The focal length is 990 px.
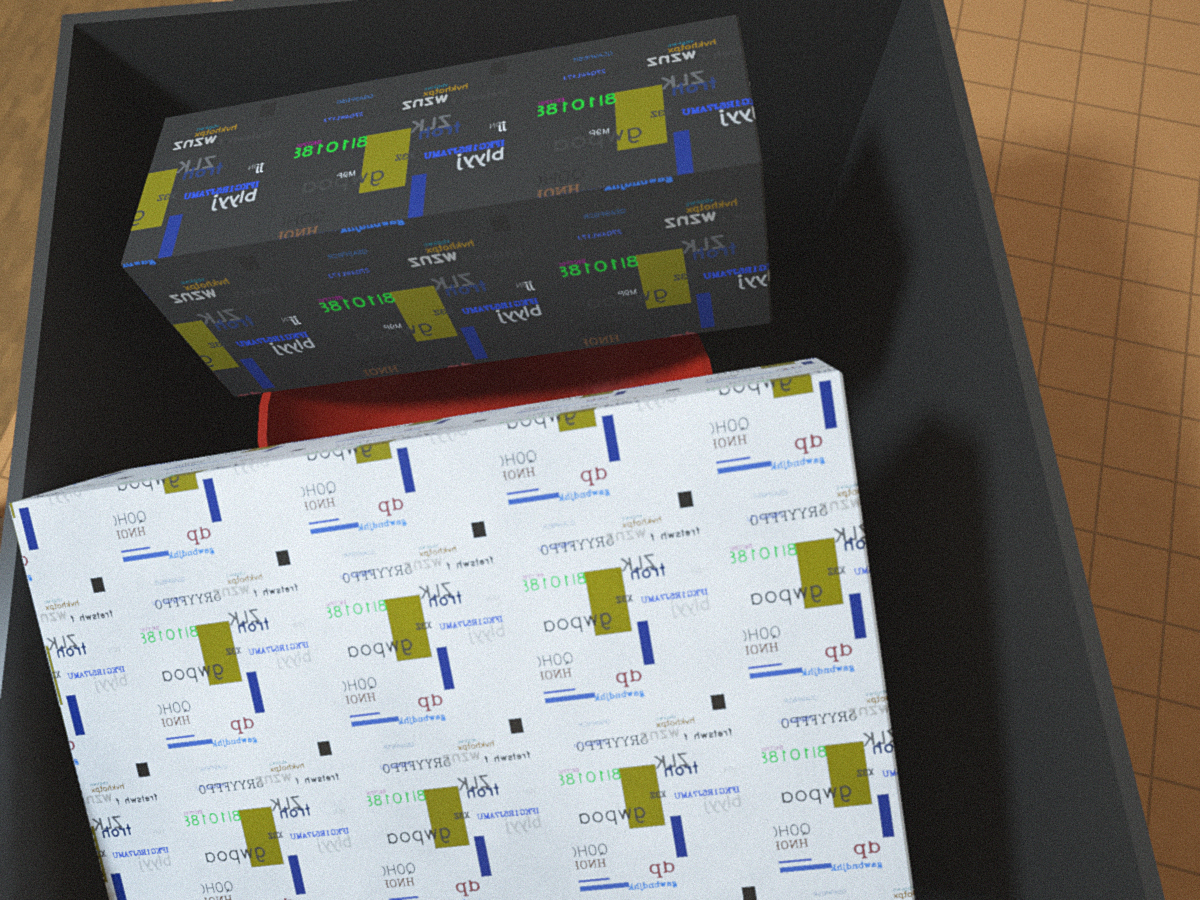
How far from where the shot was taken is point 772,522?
0.249 m

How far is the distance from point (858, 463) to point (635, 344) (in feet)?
0.471

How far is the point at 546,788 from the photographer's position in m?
0.267

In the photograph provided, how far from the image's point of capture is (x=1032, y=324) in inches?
21.23

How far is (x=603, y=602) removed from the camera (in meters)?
0.257

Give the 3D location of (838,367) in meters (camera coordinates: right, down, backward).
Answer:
(0.120, -0.041, -0.500)

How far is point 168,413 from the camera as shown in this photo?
0.390 m

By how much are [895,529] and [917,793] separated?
0.375 feet

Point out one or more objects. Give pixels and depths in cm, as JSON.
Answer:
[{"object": "box", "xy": [486, 657], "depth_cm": 26.3}]

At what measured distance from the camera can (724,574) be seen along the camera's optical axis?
0.253 meters

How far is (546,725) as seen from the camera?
264 millimetres

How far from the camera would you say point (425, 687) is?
26.6 cm

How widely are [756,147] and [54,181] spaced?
0.223 meters

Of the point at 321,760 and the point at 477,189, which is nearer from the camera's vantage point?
the point at 321,760

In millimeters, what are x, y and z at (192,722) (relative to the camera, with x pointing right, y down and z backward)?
(-113, 76, -276)

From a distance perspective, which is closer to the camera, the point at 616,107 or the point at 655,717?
the point at 655,717

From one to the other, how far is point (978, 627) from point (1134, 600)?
200 millimetres

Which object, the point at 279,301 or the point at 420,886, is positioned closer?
the point at 420,886
